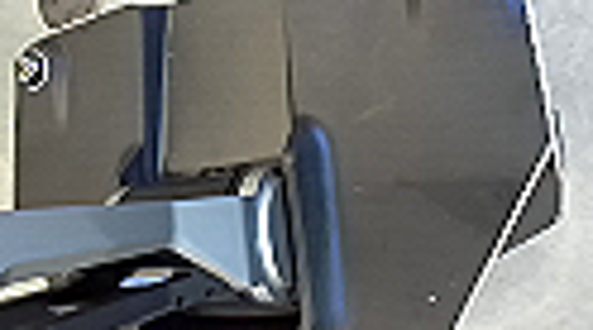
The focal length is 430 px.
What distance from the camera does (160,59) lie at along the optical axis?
55.7 cm

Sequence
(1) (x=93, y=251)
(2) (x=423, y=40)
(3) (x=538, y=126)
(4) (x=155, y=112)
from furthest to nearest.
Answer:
1. (4) (x=155, y=112)
2. (2) (x=423, y=40)
3. (3) (x=538, y=126)
4. (1) (x=93, y=251)

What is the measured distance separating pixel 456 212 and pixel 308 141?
150 mm

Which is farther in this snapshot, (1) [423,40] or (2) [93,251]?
(1) [423,40]

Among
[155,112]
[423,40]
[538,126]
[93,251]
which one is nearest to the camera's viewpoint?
[93,251]

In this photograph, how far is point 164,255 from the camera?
0.305 metres

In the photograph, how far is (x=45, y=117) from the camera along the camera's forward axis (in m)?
0.581

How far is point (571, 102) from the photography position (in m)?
0.599

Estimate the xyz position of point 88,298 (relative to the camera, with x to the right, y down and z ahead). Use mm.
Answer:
(-126, 81, 260)

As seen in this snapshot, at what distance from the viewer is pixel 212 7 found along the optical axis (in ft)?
1.847

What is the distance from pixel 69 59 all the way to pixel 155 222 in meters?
0.418

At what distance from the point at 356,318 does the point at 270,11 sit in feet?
1.191

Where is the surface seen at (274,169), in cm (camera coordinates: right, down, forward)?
(-2.0, 0.4, 39.4)

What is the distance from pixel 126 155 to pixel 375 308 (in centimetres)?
33.4

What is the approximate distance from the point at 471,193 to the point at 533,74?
0.382 feet

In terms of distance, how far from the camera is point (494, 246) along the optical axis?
1.209 feet

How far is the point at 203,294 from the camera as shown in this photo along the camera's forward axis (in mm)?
321

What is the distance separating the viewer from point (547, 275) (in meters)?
0.608

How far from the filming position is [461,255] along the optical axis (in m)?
0.377

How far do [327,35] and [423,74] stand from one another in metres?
0.104

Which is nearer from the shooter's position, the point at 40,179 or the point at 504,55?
the point at 504,55

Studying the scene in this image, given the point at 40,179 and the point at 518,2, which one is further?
the point at 40,179

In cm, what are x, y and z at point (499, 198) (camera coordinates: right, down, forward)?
(17.4, 2.9, 37.2)
